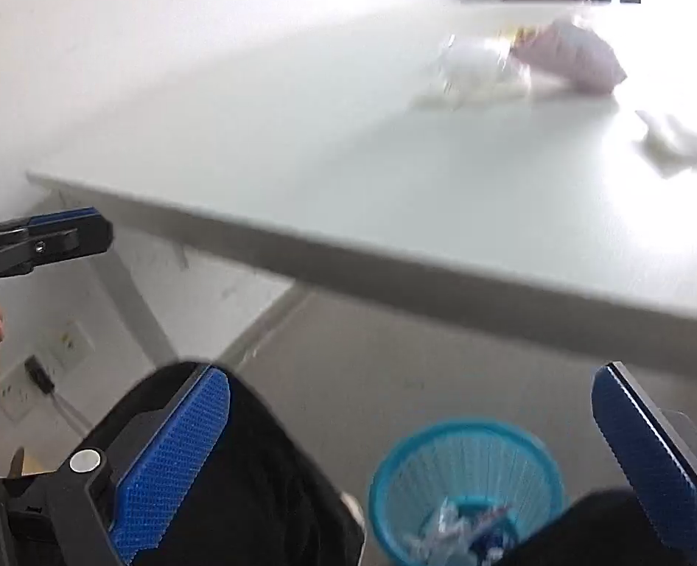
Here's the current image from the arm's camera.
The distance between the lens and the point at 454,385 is 1054 millimetres.
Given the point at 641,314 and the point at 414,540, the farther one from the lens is the point at 414,540.
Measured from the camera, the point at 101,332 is 888 millimetres away.
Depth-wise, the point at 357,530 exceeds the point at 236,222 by 391 millimetres.
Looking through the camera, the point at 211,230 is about 299 millimetres away.
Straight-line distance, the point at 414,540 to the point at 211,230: 612 millimetres.
